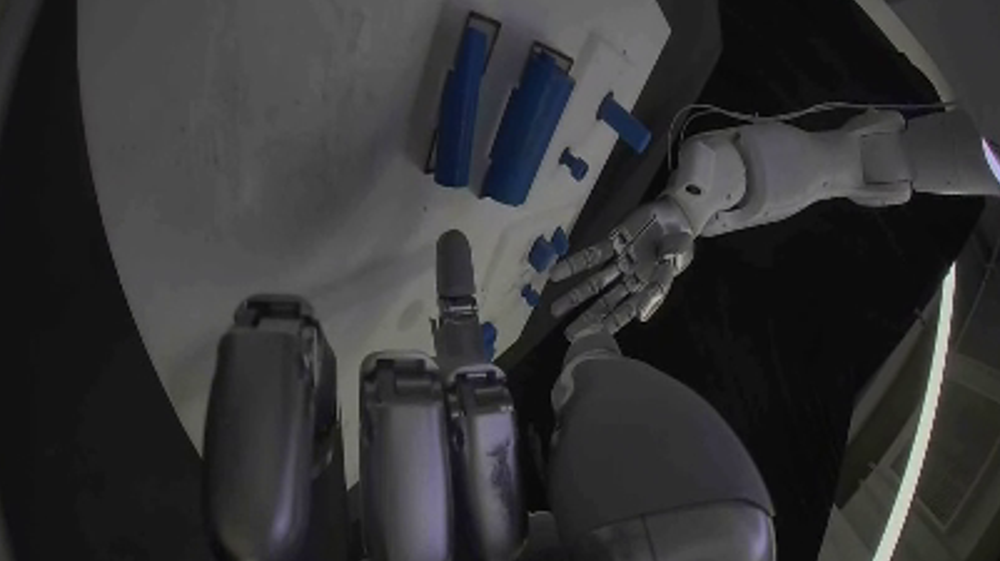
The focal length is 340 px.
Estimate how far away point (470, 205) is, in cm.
19.9
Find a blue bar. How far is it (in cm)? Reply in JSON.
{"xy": [532, 113], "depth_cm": 14.1}
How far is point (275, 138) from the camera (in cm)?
8.2
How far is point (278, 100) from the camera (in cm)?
7.6
